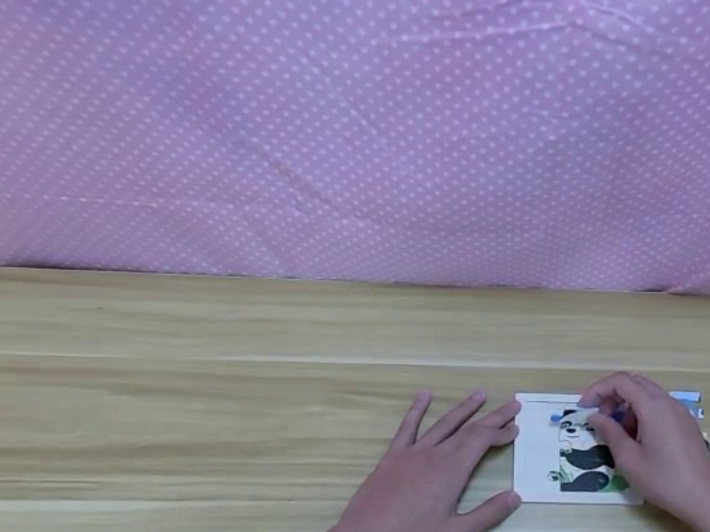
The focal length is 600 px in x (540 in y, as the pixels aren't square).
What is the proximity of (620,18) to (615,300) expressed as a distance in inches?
13.30

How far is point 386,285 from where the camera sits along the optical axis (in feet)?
2.133

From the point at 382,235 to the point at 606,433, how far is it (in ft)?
0.914

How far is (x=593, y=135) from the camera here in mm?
418

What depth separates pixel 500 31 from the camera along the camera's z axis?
401 millimetres

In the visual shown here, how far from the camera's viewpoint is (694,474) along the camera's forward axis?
382mm

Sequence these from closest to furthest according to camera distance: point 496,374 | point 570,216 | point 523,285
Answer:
point 570,216 < point 496,374 < point 523,285

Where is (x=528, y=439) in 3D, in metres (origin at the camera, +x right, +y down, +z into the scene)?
(0.144, 0.166, 0.493)

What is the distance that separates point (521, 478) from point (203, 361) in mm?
312

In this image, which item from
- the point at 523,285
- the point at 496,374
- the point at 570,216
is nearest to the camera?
the point at 570,216

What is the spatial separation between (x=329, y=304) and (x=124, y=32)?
0.287m

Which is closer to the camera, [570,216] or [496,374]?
[570,216]

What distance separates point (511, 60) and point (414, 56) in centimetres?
7.2

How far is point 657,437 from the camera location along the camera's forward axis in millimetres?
407

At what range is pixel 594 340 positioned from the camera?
551 millimetres

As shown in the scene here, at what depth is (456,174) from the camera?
488 millimetres

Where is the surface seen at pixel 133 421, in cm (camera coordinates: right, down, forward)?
(-17.8, 14.8, 57.9)

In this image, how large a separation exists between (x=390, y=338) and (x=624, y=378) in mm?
231

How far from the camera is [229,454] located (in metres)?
0.540

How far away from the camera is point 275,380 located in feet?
1.917

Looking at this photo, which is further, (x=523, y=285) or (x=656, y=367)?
(x=523, y=285)

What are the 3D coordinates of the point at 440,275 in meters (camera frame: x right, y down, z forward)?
(0.084, 0.010, 0.613)

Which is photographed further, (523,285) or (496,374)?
(523,285)
